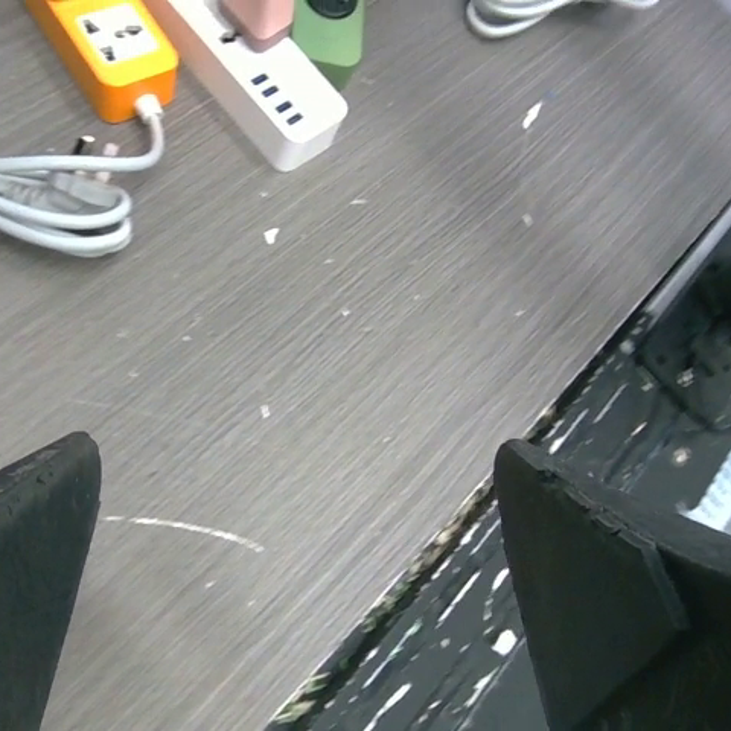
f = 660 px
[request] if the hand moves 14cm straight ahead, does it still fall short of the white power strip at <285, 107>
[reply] yes
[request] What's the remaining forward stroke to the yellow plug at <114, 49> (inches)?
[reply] 11.0in more.
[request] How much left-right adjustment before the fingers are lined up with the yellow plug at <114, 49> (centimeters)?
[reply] Approximately 10.1cm to the left.
